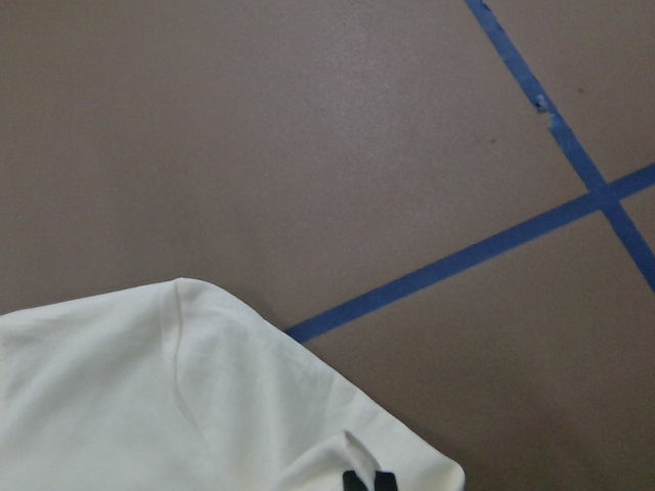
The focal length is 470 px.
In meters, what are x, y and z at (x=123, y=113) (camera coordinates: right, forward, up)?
(-0.130, 0.299, 0.083)

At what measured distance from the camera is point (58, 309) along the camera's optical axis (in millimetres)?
268

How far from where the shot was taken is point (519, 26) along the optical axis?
27.2 cm

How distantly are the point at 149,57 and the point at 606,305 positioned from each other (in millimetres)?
302

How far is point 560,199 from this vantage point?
24.2 centimetres

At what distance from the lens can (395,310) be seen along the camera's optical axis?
23.9 cm

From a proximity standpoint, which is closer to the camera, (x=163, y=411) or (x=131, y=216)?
(x=163, y=411)

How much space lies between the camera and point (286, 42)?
294 millimetres

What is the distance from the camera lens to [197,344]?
25.0 centimetres

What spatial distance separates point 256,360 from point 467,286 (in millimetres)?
113

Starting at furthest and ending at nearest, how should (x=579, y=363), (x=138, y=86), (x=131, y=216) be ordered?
(x=138, y=86) → (x=131, y=216) → (x=579, y=363)

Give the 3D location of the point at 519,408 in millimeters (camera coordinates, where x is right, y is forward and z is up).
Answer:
(88, 218, -76)

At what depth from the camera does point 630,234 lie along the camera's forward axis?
0.760 feet

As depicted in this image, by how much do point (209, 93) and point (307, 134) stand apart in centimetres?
7.1

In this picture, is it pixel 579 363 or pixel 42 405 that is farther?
pixel 42 405

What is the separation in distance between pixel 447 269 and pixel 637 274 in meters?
0.09

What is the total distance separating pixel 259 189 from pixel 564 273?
0.17 meters

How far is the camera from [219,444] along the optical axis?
0.768 feet

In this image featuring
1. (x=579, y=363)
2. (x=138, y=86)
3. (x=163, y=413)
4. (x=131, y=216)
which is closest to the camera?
(x=579, y=363)

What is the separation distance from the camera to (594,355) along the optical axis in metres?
0.22

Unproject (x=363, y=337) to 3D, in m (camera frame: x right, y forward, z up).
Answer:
(0.018, 0.238, -0.047)

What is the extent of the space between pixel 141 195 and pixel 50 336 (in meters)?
0.09

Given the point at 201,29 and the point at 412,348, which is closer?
the point at 412,348
